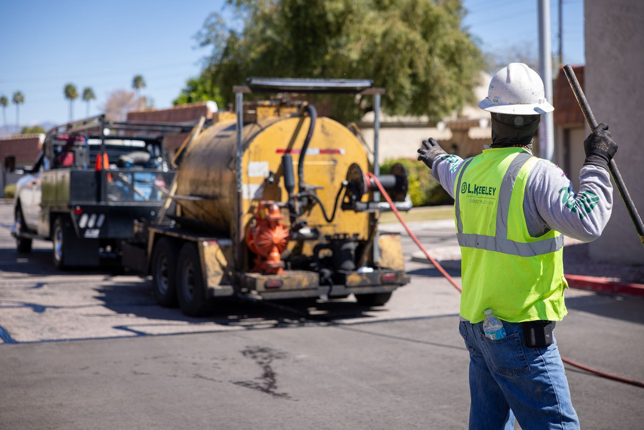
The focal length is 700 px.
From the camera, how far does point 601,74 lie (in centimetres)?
1204

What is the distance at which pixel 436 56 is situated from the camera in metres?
24.1

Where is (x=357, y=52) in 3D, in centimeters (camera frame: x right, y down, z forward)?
(113, -518, 2219)

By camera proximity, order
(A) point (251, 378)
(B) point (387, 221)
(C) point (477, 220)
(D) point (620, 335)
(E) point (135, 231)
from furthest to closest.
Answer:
1. (B) point (387, 221)
2. (E) point (135, 231)
3. (D) point (620, 335)
4. (A) point (251, 378)
5. (C) point (477, 220)

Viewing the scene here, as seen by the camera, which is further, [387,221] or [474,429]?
[387,221]

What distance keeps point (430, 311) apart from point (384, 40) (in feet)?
50.3

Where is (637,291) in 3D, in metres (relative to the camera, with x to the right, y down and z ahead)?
(4.42, 1.07, 9.77)

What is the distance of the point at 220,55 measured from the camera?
25.9 m

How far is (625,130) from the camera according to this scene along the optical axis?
38.7 ft

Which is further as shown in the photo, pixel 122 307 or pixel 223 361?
pixel 122 307

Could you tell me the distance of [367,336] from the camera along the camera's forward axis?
7543 mm

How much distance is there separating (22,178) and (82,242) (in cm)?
462

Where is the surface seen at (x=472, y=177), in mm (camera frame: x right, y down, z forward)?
(658, -163, 3051)

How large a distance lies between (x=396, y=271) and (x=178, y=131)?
6.47m

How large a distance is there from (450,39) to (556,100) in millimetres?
6416

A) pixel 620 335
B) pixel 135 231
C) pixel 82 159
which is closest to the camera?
pixel 620 335

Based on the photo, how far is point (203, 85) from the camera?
48750 millimetres

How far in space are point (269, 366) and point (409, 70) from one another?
1828 centimetres

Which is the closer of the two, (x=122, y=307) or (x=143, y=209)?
(x=122, y=307)

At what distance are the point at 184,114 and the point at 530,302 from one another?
34129 millimetres

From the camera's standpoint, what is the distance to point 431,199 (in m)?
27.3

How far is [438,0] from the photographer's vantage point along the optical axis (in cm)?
2620

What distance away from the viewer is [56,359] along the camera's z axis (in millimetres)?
6516
